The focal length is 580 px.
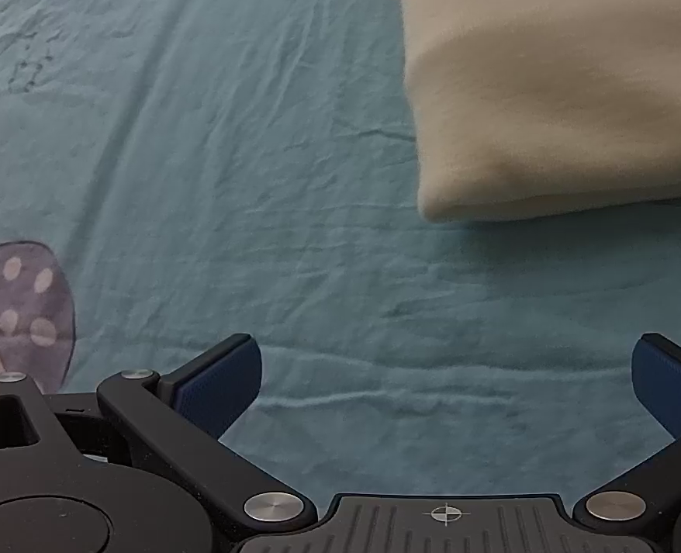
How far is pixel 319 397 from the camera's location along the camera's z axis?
0.743 feet

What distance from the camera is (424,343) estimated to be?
0.22 metres

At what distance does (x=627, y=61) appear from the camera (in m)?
0.20

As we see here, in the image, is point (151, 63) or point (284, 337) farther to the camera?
point (151, 63)

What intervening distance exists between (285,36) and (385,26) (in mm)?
59

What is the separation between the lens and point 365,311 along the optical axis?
0.774 feet

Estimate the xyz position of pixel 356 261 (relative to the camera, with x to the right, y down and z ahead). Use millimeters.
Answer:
(7, -6, 246)

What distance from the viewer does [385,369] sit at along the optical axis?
0.735 feet

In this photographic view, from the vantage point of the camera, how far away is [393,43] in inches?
11.51

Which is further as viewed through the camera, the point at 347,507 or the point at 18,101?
the point at 18,101

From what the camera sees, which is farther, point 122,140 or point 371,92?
point 122,140

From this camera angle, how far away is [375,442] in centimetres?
21.4

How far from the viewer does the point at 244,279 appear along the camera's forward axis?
25.6 centimetres

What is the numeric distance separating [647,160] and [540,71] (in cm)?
5.4

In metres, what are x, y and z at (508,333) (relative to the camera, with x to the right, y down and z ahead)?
(0.064, 0.023, 0.216)

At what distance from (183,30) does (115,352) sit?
0.21 metres

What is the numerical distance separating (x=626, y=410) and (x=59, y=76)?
1.306 feet
